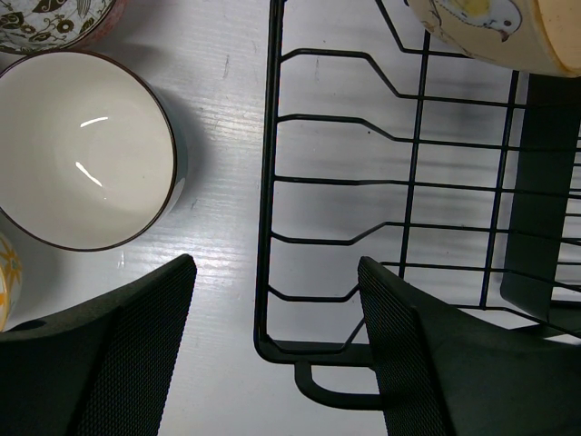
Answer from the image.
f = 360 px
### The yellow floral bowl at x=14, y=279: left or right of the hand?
I'm going with left.

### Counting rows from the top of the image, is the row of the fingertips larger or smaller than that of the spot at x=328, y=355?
The row number is smaller for the fingertips.

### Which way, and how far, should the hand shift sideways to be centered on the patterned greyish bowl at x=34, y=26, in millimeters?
My estimate is 162 mm left.

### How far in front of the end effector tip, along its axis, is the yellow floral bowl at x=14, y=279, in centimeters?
About 4 cm.

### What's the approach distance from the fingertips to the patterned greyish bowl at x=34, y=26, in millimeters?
That'd be 160 mm.

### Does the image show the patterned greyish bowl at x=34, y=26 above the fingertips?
Yes.

